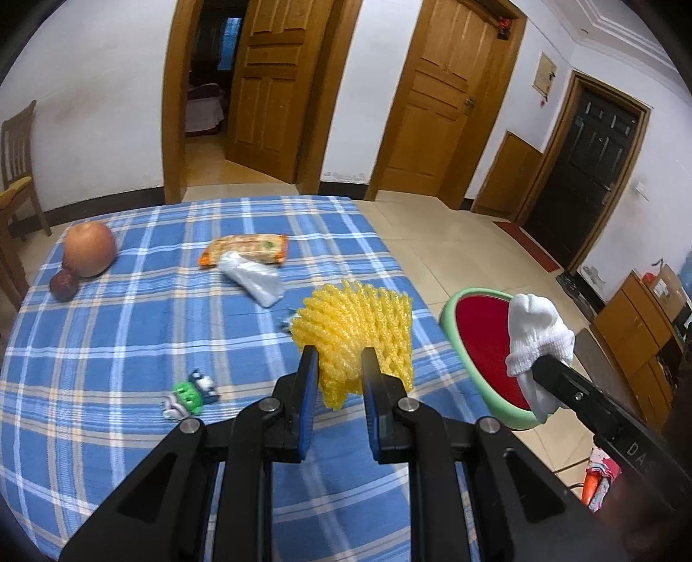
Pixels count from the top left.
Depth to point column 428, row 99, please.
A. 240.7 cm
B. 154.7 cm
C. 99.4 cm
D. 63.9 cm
B
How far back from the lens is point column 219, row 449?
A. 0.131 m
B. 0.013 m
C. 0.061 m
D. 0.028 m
C
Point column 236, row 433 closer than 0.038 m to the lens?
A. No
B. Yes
A
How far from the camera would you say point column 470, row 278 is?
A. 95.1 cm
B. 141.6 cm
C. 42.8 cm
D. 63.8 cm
B
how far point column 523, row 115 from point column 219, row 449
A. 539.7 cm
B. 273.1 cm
B
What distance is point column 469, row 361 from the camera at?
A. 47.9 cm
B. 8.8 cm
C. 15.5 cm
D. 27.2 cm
D
